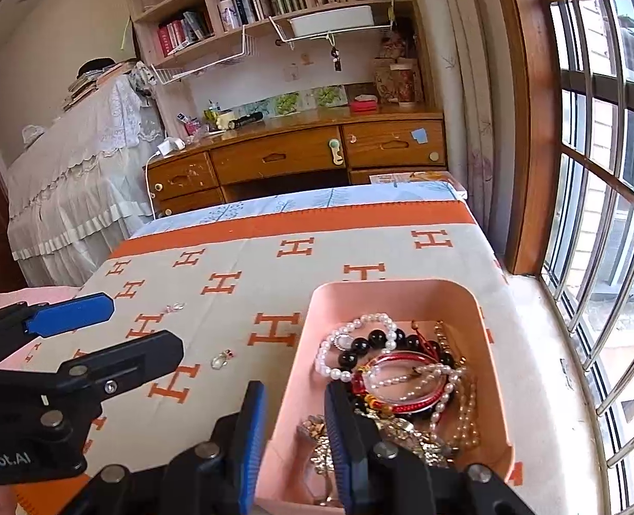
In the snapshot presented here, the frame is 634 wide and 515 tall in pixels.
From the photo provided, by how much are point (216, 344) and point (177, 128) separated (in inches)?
56.87

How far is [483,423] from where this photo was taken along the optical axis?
158mm

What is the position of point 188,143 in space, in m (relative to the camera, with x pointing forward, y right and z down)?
(1.285, -0.564, -0.538)

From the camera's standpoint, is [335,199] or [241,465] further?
[335,199]

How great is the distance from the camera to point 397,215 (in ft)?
1.459

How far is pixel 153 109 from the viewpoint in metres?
1.278

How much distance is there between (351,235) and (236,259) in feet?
0.522

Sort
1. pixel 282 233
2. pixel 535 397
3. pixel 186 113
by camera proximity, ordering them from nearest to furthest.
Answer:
pixel 535 397 → pixel 282 233 → pixel 186 113

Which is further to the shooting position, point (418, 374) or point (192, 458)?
point (418, 374)

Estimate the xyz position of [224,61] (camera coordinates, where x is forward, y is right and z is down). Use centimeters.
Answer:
(114.6, -37.6, -87.8)

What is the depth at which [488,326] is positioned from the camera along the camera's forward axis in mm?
243

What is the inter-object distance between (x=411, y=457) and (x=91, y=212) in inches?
64.00

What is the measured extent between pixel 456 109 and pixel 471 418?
94.9 centimetres

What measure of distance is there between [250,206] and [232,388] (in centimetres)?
41.2

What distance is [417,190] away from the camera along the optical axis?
0.516 meters

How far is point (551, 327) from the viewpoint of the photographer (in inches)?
24.58

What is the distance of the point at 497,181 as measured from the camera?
875 mm

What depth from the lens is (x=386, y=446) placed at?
0.073 meters

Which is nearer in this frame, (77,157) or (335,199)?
(335,199)

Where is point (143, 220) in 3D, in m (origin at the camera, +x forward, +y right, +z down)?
(1.303, -0.796, -0.197)

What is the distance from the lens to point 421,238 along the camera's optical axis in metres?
0.382

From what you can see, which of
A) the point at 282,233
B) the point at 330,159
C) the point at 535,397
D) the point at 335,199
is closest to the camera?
the point at 535,397

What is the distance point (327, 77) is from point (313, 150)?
1.982ft
